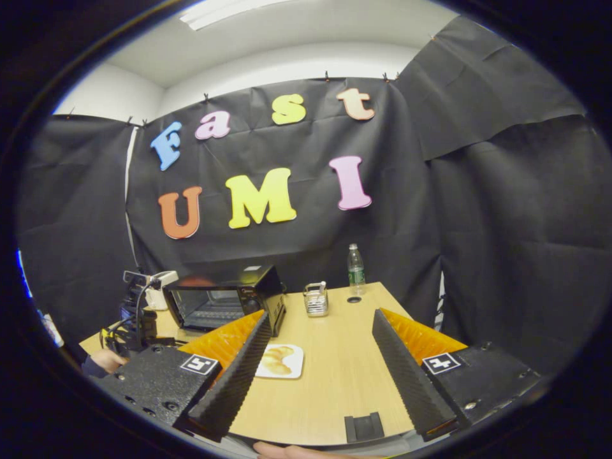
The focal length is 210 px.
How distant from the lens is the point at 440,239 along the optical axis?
2.875 ft

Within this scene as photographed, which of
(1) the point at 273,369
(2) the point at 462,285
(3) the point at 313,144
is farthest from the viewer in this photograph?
(3) the point at 313,144

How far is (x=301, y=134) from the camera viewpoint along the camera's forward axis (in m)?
1.033

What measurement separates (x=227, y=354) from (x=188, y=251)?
116.6 centimetres

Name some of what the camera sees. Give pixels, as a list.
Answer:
- lamp (229,9)

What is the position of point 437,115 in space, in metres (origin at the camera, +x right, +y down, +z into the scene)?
(0.632, -0.654, 0.707)

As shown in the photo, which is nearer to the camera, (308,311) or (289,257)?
(308,311)

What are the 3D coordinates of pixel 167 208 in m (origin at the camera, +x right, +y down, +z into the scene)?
(-0.863, -0.151, 1.065)

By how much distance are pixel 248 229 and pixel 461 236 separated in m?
1.034

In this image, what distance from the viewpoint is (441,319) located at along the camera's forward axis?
889mm

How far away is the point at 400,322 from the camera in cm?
11.3

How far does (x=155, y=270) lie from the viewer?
106.3cm

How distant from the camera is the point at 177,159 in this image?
1063 mm

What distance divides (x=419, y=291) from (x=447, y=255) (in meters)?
0.270

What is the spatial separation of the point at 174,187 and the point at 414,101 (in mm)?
1558

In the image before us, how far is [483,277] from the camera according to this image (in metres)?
0.576

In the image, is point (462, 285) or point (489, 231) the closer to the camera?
point (489, 231)

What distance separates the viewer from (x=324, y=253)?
99.4cm
